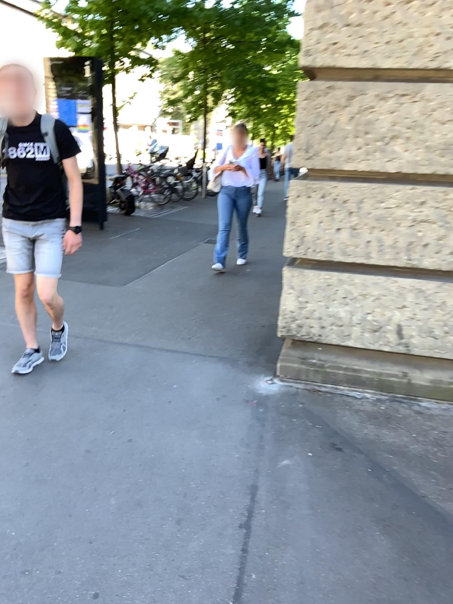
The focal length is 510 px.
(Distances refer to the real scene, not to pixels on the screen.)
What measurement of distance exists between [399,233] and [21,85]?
215 centimetres

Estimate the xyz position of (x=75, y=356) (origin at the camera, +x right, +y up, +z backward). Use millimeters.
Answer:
(-1004, -370, -3340)

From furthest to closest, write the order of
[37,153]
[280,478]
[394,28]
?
[37,153] > [394,28] > [280,478]

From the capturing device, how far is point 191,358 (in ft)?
11.3

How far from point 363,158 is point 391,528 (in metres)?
1.81

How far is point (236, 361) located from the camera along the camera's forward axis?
344cm

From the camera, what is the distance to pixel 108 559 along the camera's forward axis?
1.75 m

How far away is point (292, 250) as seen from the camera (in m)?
2.95

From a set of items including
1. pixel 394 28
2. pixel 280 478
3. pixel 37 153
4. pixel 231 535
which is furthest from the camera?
pixel 37 153

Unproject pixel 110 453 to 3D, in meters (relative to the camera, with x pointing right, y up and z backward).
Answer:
(-0.54, -0.71, -2.35)

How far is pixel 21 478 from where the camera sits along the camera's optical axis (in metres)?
2.13

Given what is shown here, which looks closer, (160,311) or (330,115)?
(330,115)

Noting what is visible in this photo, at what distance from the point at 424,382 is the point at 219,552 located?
1.73 m

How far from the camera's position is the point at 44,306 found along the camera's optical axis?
10.2 ft

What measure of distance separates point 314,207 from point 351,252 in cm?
33

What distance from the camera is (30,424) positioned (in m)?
2.52

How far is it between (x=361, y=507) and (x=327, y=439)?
52 cm

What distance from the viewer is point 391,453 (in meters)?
2.50

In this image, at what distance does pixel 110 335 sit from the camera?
12.3 ft

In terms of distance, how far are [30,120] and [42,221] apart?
1.81 ft

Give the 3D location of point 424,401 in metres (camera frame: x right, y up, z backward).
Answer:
(1.16, -0.59, -2.97)

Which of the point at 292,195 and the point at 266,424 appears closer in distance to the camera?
the point at 266,424

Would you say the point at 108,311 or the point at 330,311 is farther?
the point at 108,311
